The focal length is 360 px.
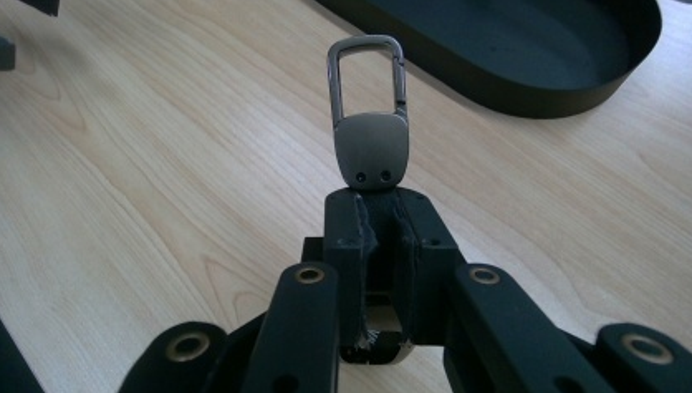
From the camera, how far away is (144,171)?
23.6 cm

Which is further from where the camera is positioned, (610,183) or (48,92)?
(48,92)

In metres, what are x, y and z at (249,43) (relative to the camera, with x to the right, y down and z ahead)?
(-0.076, -0.120, 0.282)

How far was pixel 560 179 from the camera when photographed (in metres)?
0.225

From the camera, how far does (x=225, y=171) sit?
234 millimetres

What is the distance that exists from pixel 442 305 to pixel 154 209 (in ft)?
0.668

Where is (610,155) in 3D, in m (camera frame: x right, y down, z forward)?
(0.170, -0.027, 0.232)

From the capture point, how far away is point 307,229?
21.5 cm

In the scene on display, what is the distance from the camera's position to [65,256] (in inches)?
8.37

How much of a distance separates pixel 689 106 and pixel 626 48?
0.058m

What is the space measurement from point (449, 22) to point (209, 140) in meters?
0.206

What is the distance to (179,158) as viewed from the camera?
0.239 meters

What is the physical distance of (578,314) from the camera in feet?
0.628

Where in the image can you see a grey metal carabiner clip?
(371, 151)

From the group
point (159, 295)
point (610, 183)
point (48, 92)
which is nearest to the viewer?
point (159, 295)

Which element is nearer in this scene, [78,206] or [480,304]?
[480,304]

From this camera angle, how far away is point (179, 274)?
0.676 ft

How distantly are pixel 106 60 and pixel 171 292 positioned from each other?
201 millimetres
